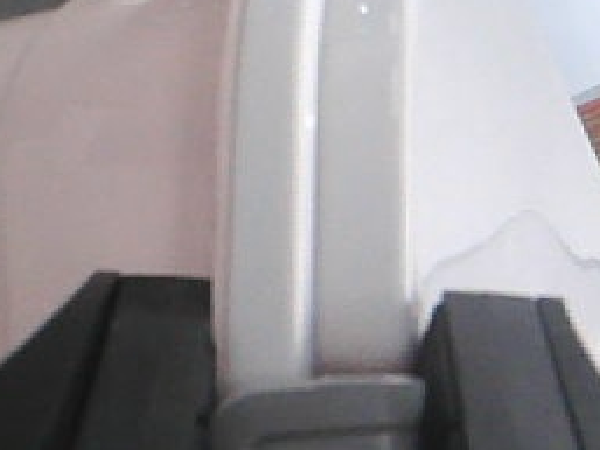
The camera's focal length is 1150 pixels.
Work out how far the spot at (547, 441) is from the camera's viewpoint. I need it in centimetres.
9.0
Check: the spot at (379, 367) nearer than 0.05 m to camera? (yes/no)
No
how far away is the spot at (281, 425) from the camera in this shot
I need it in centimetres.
10.0
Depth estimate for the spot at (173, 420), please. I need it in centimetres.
9.1
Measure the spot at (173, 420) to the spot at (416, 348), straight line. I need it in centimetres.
2.6
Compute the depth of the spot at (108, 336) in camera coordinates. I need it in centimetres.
10.0
